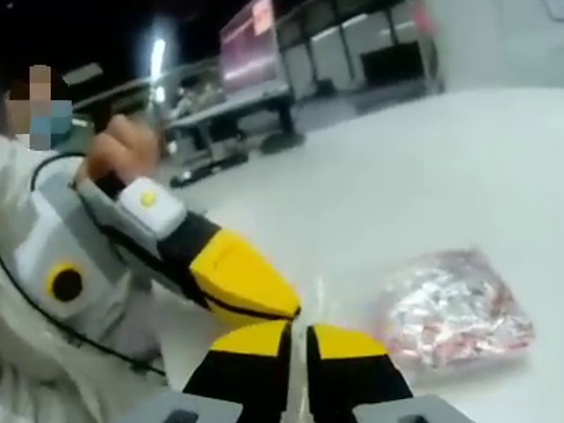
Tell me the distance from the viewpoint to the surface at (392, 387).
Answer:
0.2 ft
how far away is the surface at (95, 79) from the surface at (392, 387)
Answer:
15.2 ft
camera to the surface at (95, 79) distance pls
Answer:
11.0 ft
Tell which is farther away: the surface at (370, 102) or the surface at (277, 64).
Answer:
the surface at (370, 102)
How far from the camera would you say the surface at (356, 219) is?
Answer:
0.8 ft
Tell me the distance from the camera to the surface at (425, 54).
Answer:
8.0 ft
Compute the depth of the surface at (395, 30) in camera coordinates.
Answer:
9.5 ft
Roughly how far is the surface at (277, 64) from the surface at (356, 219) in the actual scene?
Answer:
1.6 ft
